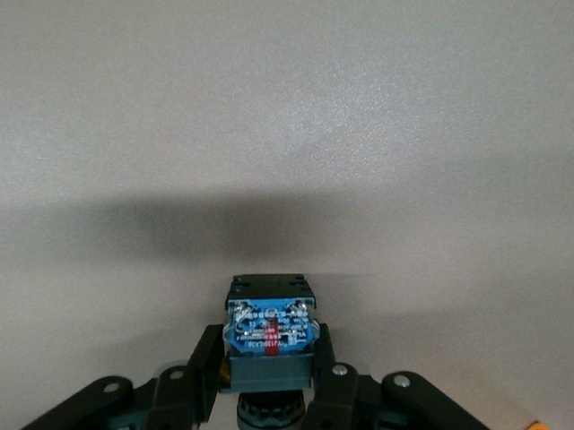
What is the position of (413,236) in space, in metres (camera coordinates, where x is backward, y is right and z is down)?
(-0.156, 0.056, 0.009)

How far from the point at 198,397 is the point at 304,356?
1.61 inches

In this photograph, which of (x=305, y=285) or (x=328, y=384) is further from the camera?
(x=305, y=285)

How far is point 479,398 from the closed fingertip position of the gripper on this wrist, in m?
0.107

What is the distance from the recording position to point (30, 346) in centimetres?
15.6

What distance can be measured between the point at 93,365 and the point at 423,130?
183 mm

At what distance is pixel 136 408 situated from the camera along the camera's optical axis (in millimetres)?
106

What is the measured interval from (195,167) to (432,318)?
12.8cm

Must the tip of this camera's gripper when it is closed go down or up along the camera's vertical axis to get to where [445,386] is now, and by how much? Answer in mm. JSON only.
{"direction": "down", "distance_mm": 22}

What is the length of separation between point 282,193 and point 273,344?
62 millimetres

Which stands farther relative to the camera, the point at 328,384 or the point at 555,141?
the point at 555,141

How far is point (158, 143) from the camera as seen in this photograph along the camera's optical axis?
0.147 metres

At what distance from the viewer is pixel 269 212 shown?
0.501 feet

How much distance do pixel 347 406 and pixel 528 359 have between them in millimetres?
125

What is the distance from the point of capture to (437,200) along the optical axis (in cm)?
15.4

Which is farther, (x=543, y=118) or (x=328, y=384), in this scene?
(x=543, y=118)

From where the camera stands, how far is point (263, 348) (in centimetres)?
13.3

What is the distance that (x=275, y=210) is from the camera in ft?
0.501

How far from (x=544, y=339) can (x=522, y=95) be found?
0.114 metres

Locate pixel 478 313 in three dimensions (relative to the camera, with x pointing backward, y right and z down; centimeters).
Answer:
(-16.1, 8.9, 4.5)

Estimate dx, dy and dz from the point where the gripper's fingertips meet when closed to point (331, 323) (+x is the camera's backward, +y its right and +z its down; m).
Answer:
(0.004, 0.030, -0.010)

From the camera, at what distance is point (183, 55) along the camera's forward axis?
0.143m

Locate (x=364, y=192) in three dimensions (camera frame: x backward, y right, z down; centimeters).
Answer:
(-15.3, 3.3, -1.1)

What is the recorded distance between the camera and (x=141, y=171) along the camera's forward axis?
0.149 m

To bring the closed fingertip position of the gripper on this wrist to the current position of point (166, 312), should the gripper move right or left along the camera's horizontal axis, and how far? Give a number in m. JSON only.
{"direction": "left", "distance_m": 0.045}
